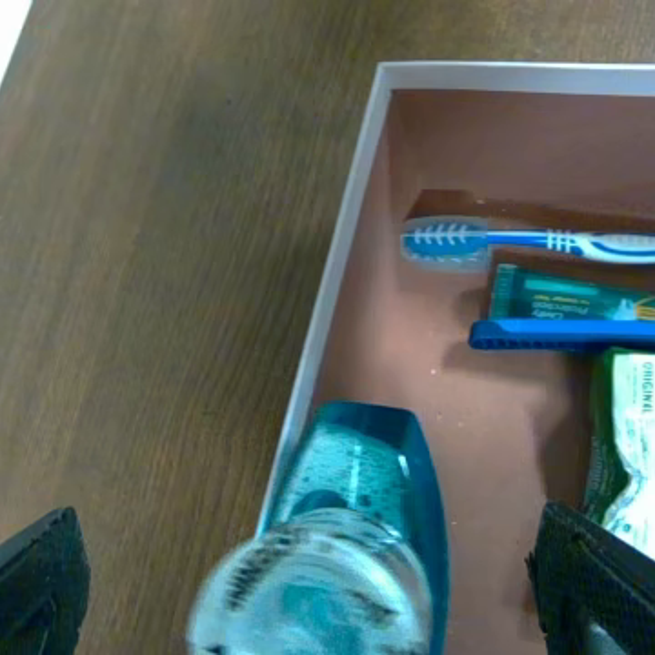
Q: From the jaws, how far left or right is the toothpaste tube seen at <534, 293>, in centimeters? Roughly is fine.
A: 9 cm to the right
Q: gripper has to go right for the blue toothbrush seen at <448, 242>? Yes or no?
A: yes
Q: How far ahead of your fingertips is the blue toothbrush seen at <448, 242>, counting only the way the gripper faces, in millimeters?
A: 165 mm
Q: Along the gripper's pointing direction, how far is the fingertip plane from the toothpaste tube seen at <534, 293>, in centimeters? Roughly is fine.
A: 15 cm
